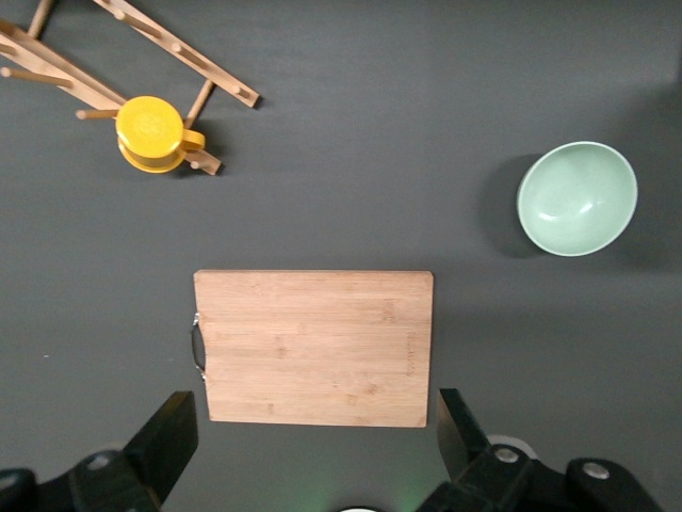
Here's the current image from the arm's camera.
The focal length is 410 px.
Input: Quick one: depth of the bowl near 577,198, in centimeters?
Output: 52.4
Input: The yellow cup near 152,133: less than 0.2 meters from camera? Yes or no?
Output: no
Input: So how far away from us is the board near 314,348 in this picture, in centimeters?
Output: 59.4
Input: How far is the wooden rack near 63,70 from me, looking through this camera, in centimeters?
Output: 50.4
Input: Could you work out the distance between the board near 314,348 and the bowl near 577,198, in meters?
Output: 0.402
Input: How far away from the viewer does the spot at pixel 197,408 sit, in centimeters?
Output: 64.5
